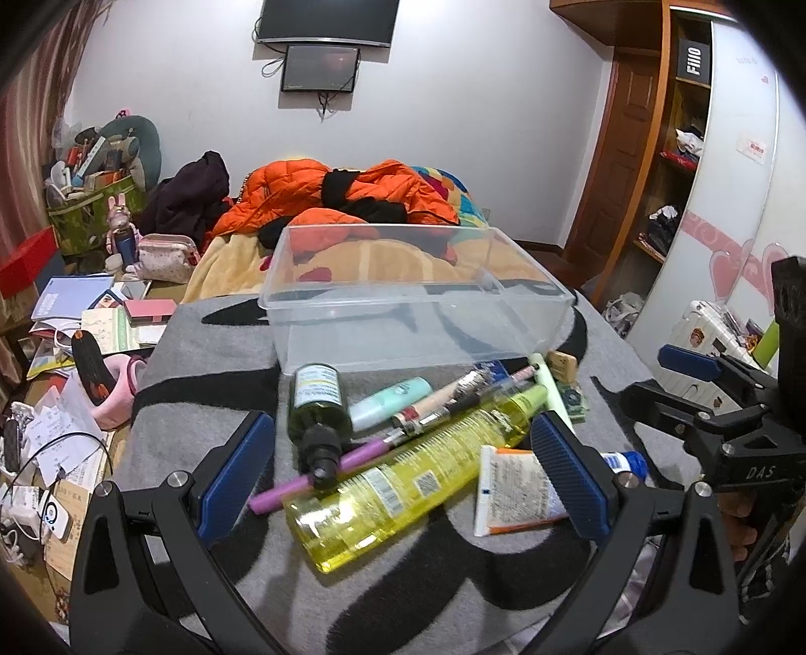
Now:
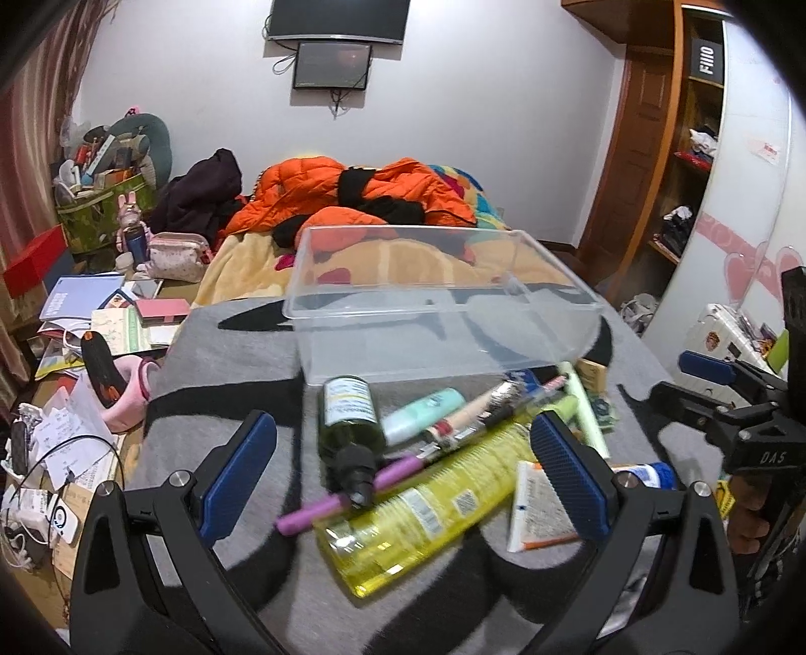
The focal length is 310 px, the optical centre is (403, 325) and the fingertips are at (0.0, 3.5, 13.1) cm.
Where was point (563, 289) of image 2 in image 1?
[539, 285]
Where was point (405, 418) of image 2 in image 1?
[374, 405]
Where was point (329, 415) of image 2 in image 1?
[298, 398]
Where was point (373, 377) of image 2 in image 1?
[346, 367]
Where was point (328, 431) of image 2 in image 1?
[297, 414]
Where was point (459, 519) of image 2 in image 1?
[421, 500]
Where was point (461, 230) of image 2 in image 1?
[440, 229]
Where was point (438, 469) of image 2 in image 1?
[402, 452]
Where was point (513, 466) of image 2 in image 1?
[476, 451]
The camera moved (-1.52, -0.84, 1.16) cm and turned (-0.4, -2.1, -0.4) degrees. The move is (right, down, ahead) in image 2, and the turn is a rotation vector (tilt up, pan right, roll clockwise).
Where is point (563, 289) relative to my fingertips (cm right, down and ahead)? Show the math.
Match in image 1: (539, 285)
Lens distortion: too large to triangulate
Depth: about 27.9 cm
Right of the camera: about 16.0 cm
Down from the camera: about -3.6 cm
Offset = (right, down, depth) - fingertips = (16.0, -3.6, 27.9) - (0.0, 3.5, 13.1) = (16.0, -7.1, 14.8) cm
If I closed now, would that point be between the fingertips? no
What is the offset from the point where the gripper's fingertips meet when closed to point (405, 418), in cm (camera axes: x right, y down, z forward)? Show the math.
Match in image 1: (374, 405)
Lens distortion: too large to triangulate
Depth: about 20.8 cm
Right of the camera: about 0.2 cm
Down from the camera: about 6.4 cm
Offset = (right, down, depth) - fingertips = (0.2, 6.4, 20.8) - (0.0, 3.5, 13.1) = (0.2, 2.9, 7.7) cm
If I closed now, would that point be between the fingertips? no
